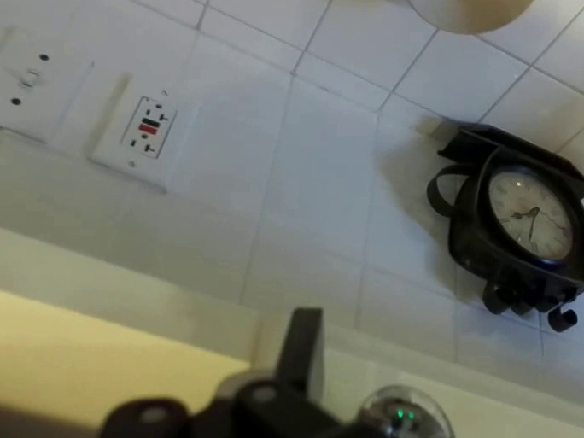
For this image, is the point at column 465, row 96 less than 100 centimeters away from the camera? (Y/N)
Y
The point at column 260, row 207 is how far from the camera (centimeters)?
around 60.1 centimeters
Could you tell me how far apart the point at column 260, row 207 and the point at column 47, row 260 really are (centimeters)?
around 41.0 centimeters
